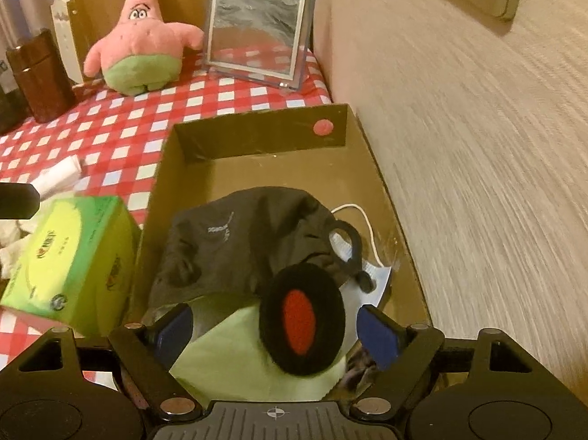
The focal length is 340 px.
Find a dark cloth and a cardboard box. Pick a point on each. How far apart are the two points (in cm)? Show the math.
Dark cloth: pixel (230, 244), depth ~ 26.0 cm
Cardboard box: pixel (220, 155), depth ~ 41.9 cm
Offset across the image ~ 11.2 cm
Depth offset = 41.9 - 26.0 = 15.9 cm
Distance = sqrt(offset across the image**2 + depth offset**2) = sqrt(11.2**2 + 15.9**2) = 19.4 cm
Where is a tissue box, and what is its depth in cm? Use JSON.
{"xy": [73, 272], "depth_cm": 23.4}
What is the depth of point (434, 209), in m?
0.201
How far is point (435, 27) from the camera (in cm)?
15.4
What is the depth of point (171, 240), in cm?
27.1
